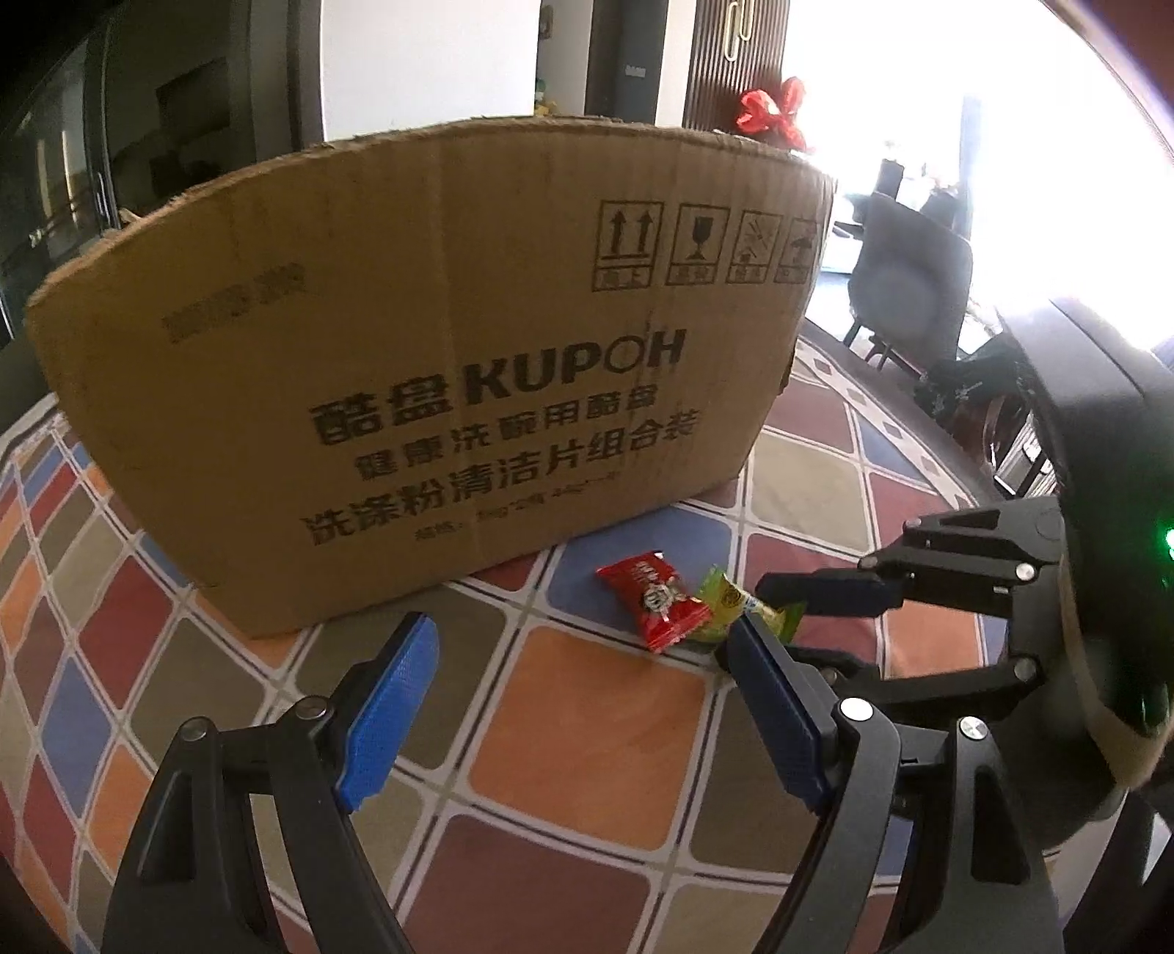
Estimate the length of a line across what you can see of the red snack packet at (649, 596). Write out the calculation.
Physical size: about 2.2 cm
Opposite edges: (630, 610), (678, 577)
Apparent size = sqrt((678 - 630)^2 + (610 - 577)^2) = 58 px
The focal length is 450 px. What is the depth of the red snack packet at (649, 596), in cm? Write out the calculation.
Depth = focal length * physical size / apparent size = 450 * 2.2 / 58 = 17.1 cm
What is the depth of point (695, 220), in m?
0.09
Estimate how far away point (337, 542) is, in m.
0.12
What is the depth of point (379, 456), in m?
0.11
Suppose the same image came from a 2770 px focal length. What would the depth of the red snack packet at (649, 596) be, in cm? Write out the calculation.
Depth = focal length * physical size / apparent size = 2770 * 2.2 / 58 = 105.1 cm
